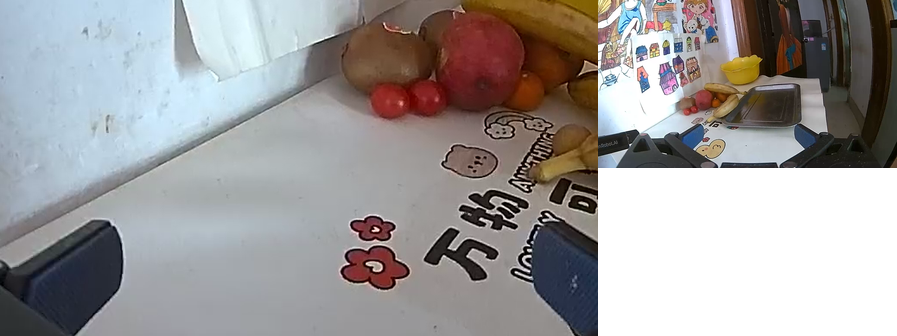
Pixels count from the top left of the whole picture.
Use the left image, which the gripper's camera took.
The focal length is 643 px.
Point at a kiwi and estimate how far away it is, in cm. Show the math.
Pixel: (386, 58)
Endpoints: (342, 64), (430, 44)
Apparent span = √((430 - 342)² + (64 - 44)²) = 90 px
Real span ≈ 6.6 cm
Distance = focal length · real span / apparent span = 643 · 6.6 / 90 = 47.2 cm
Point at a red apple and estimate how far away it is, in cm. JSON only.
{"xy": [480, 61], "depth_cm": 43.1}
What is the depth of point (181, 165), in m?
0.352
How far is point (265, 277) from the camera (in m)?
0.279
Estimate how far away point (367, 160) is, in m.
0.382
